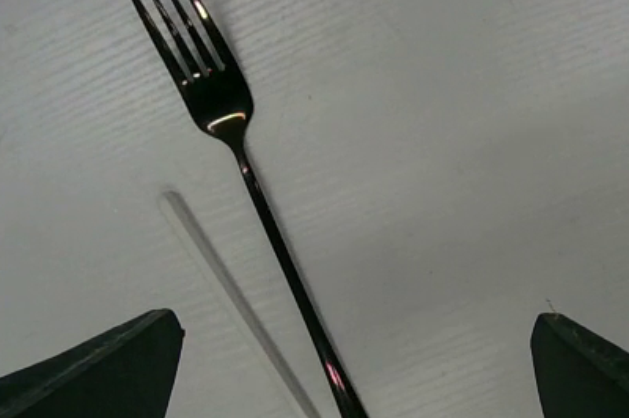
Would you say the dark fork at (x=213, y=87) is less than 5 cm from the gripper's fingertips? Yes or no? no
